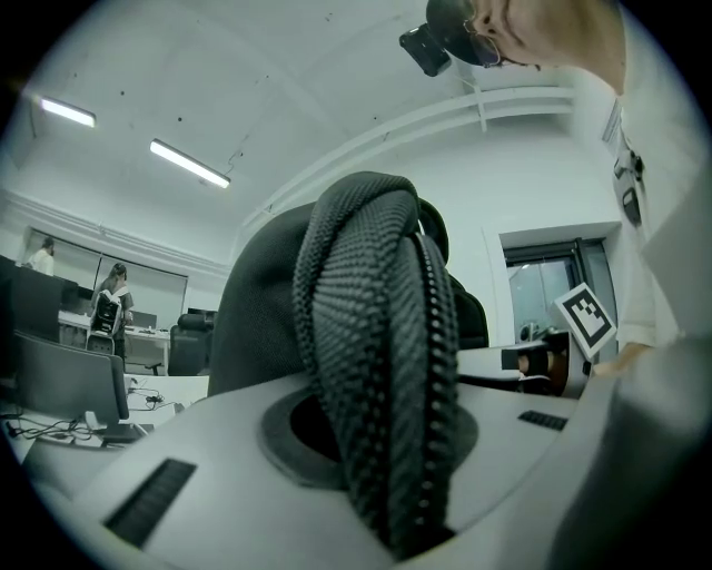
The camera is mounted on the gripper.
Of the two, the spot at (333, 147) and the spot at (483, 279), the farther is the spot at (333, 147).
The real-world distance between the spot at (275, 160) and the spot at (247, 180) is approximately 63 cm.
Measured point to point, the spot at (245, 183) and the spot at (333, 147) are 153 cm apart.
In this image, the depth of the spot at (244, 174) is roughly 203 cm.
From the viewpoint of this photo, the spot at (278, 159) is 194 cm away.
